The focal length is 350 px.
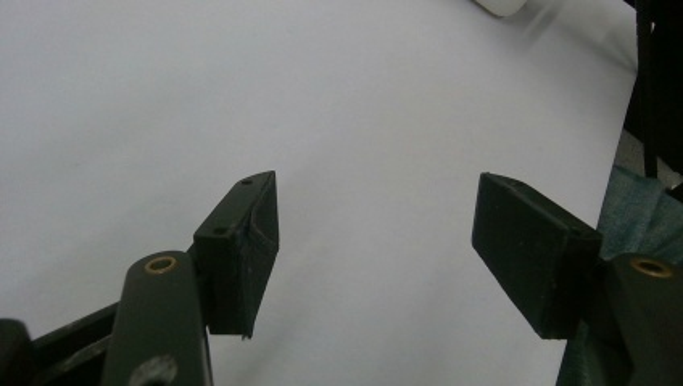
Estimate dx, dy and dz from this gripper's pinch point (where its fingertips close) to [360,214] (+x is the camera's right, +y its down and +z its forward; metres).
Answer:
(0.000, 0.005, 0.075)

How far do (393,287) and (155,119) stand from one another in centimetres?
14.9

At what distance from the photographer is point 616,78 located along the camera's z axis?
0.337 meters

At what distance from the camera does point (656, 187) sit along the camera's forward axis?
304mm

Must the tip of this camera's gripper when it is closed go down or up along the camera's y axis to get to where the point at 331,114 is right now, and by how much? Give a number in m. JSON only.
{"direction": "up", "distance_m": 0.054}

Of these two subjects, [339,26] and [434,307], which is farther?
[339,26]

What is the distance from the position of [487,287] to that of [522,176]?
9.1 cm

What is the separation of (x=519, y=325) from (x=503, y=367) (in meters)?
0.025

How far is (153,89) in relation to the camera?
0.187m

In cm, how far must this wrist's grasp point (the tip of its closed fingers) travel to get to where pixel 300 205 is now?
7.5

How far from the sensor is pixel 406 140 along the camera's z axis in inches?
8.74

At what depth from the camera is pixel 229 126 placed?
190mm

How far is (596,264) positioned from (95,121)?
205 mm

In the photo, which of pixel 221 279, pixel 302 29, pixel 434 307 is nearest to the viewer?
pixel 221 279

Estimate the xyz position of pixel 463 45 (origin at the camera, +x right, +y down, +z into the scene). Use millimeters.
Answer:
(102, -122, 288)

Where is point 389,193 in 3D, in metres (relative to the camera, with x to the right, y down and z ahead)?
(0.028, 0.001, 0.199)

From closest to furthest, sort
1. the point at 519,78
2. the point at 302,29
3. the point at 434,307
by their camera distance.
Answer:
the point at 434,307 < the point at 302,29 < the point at 519,78

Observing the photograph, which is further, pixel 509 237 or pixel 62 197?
pixel 62 197

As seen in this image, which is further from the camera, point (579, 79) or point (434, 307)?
point (579, 79)

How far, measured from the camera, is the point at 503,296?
19.0cm

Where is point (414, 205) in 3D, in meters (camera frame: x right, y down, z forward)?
(0.043, 0.007, 0.201)

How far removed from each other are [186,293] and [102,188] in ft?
0.410

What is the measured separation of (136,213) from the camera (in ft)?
0.509

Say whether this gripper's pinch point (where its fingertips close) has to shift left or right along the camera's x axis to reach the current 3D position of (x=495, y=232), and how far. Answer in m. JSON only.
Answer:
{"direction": "right", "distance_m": 0.033}

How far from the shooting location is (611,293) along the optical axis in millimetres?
64

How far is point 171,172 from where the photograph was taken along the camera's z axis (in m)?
0.168
